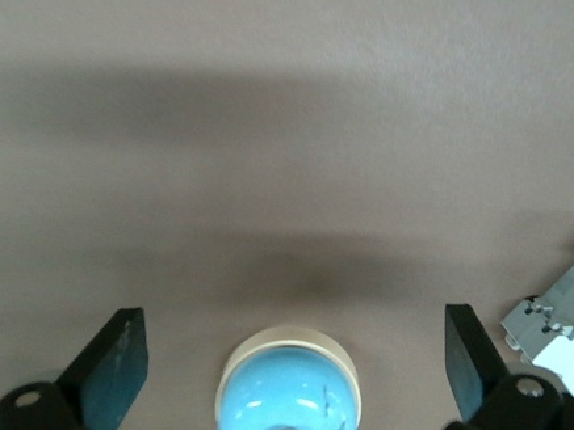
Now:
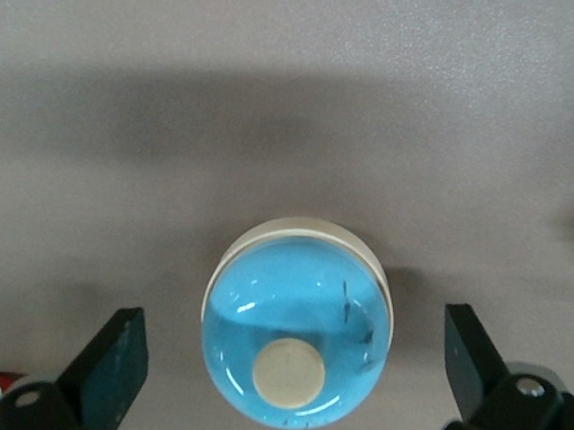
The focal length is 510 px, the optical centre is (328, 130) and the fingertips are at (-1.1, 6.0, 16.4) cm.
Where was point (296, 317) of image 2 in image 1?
[290, 412]
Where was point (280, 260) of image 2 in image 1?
[278, 367]
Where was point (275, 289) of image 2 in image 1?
[274, 389]
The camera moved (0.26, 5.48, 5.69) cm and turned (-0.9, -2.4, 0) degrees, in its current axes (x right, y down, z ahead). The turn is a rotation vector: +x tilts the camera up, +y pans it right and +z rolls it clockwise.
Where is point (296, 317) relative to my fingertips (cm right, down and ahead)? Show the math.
In image 1: (290, 412)
Lens distortion: small
With the camera's turn undone = (290, 412) rotated by (0.9, 2.4, 0) degrees = (312, 401)
Parallax in y = 401 - 317 = 84 px
Pixels from centre = 401 - 130 = 271 px
Depth = (focal length × move down - pixels from centre × move ahead) / parallax = (510 × 5.48 - 271 × 5.69) / 84 = (2794.8 - 1541.99) / 84 = 1252.81 / 84 = 14.9 cm
Right of the camera = (x - centre x) × depth / focal length = (296 - 328) × 14.9 / 510 = -0.9 cm
Down from the camera = (y - centre y) × depth / focal length = (317 - 130) × 14.9 / 510 = 5.5 cm
From the fingertips = (right, down, depth) - fingertips = (-0.9, 5.5, 14.9) - (-1.1, 6.0, 16.4) = (0.2, -0.5, -1.5) cm
Between the fingers? yes
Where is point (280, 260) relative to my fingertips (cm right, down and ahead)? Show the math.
In image 1: (278, 367)
Lens distortion: small
With the camera's turn undone = (278, 367) rotated by (0.9, 2.4, 0) degrees = (300, 357)
Parallax in y = 357 - 260 = 97 px
Pixels from centre = 357 - 130 = 227 px
Depth = (focal length × move down - pixels from centre × move ahead) / parallax = (510 × 5.48 - 227 × 5.69) / 97 = (2794.8 - 1291.63) / 97 = 1503.17 / 97 = 15.5 cm
Right of the camera = (x - centre x) × depth / focal length = (280 - 328) × 15.5 / 510 = -1.5 cm
Down from the camera = (y - centre y) × depth / focal length = (260 - 130) × 15.5 / 510 = 4.0 cm
From the fingertips = (right, down, depth) - fingertips = (-1.5, 4.0, 15.5) - (-1.1, 6.0, 16.4) = (-0.4, -2.0, -0.9) cm
Between the fingers? no
